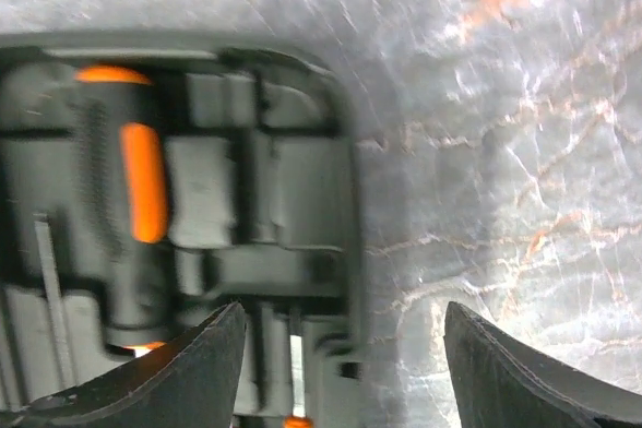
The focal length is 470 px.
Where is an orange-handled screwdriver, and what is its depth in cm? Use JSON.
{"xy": [123, 181], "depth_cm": 15.3}
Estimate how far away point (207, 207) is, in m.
0.162
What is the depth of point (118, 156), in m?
0.151
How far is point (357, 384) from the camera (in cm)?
16.8
